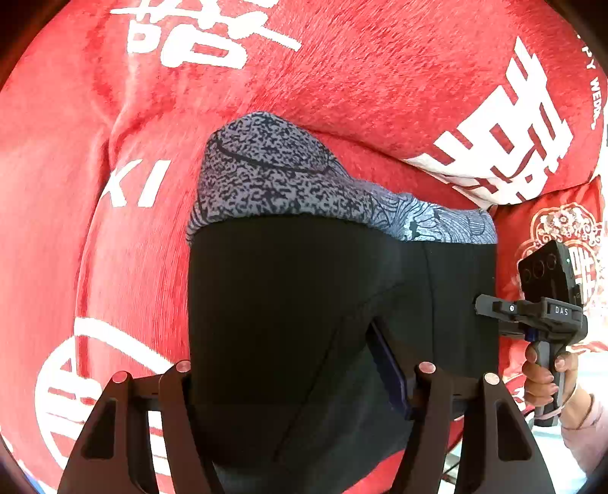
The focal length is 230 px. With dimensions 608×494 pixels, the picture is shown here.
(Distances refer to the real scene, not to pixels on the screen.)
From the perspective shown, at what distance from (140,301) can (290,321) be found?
147mm

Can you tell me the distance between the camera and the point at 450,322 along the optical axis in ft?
0.473

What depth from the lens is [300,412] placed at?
0.071 m

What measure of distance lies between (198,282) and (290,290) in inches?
1.41

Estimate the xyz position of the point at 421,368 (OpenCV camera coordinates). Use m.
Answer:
(0.042, 0.040, 0.069)

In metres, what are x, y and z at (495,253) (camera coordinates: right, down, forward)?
(0.185, -0.002, 0.171)

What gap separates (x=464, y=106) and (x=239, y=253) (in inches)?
10.34

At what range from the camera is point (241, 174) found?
0.084 metres

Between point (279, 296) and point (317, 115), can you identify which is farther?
point (317, 115)

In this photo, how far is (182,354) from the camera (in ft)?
0.491

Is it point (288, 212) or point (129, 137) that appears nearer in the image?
point (288, 212)

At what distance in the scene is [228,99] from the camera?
0.169 metres

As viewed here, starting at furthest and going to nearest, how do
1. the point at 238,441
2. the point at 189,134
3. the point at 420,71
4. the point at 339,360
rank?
1. the point at 189,134
2. the point at 420,71
3. the point at 339,360
4. the point at 238,441

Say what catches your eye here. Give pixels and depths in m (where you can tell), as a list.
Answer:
- red cover (341,95): 0.164 m
- folded black pants (304,304): 0.085 m
- red patterned cushion (550,227)
- grey patterned waistband (274,182): 0.085 m

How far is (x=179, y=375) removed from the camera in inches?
2.70

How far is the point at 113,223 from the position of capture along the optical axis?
161 mm

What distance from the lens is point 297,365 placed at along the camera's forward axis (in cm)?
7.7

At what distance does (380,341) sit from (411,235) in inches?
3.37
